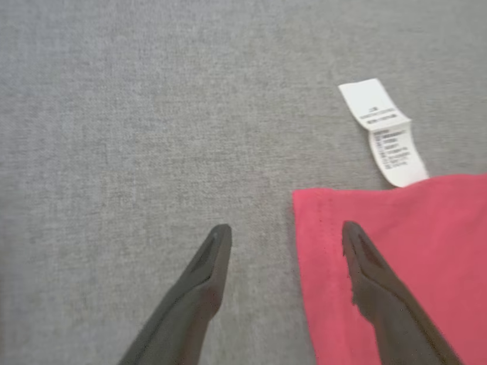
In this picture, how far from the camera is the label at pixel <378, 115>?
15.3cm
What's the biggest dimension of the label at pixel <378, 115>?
6.2cm
